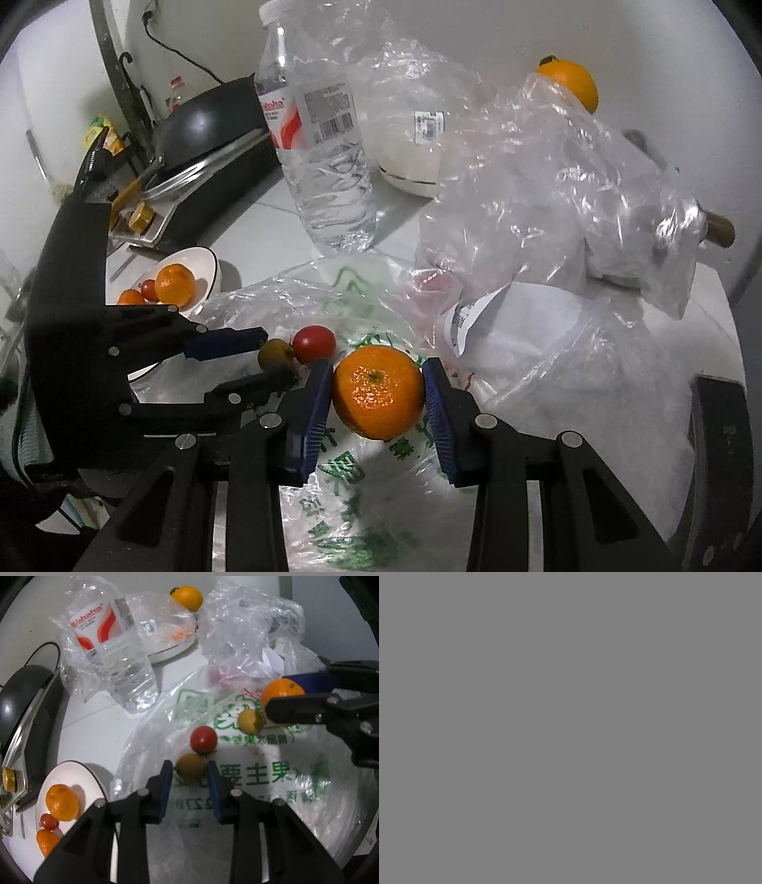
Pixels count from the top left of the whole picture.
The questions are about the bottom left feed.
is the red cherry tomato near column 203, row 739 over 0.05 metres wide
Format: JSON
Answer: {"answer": false}
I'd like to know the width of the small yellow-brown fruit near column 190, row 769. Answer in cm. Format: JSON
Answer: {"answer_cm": 2.7}
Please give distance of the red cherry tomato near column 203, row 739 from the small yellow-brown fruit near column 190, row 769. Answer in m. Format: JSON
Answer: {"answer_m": 0.028}
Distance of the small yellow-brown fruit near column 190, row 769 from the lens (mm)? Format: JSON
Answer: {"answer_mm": 115}
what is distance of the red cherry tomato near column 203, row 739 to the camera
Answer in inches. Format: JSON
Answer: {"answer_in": 4.9}
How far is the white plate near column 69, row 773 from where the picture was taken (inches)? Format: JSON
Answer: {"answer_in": 5.1}
